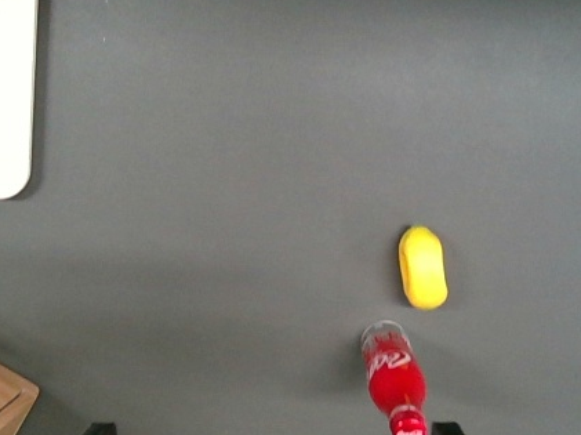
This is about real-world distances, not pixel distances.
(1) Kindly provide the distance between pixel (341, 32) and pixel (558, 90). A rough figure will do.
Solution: 225 millimeters
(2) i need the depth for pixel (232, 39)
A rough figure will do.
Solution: 538 millimeters
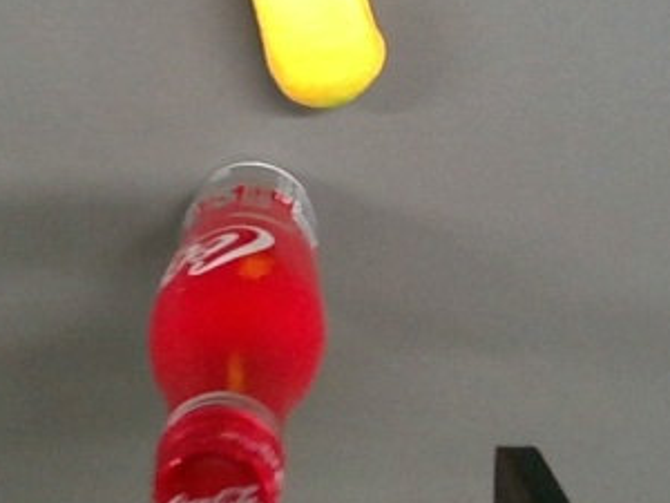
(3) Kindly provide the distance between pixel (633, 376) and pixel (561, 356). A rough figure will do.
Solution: 35 millimeters
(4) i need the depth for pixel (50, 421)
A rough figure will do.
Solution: 381 millimeters
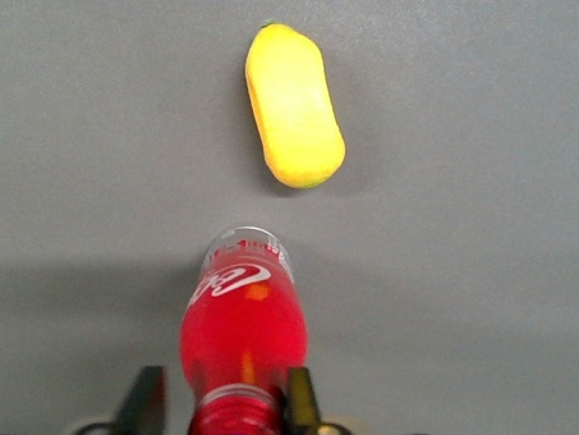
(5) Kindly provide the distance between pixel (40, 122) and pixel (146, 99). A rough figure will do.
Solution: 63 millimeters
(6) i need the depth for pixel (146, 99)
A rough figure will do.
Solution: 278 millimeters
